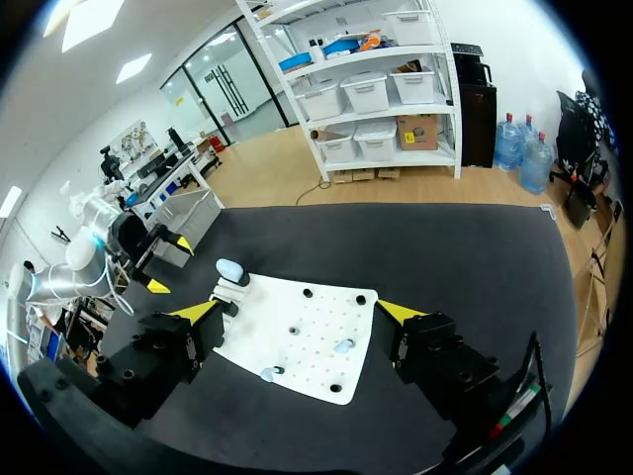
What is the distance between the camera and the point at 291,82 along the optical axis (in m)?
1.43

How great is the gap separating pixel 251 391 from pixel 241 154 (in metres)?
3.71

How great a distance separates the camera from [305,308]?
286 mm

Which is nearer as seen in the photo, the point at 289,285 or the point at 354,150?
the point at 289,285

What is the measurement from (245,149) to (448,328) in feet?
12.94

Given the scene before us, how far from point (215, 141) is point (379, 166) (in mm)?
3907

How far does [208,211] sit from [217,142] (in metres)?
4.35

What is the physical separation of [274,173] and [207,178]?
1703 millimetres

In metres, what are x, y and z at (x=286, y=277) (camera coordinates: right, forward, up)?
(-0.029, 0.347, -0.079)

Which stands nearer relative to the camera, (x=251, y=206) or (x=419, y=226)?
(x=419, y=226)

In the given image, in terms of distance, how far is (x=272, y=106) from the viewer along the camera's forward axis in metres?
3.29

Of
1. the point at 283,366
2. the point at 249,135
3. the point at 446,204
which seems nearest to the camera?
the point at 283,366

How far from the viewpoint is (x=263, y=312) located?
1.005 ft

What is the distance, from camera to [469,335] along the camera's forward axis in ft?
0.56

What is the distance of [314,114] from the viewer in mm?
1353

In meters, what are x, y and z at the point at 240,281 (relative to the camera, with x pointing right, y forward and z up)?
(-0.106, 0.334, -0.085)

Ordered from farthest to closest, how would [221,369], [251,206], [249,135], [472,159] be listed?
[249,135], [251,206], [472,159], [221,369]

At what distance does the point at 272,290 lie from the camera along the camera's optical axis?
32.9 centimetres

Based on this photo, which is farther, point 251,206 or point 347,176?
point 251,206

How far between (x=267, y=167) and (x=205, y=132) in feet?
9.26

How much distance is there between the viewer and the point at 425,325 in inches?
2.51

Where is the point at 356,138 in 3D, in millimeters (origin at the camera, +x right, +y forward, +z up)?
(384, 1390, 677)

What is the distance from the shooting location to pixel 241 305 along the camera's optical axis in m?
0.33
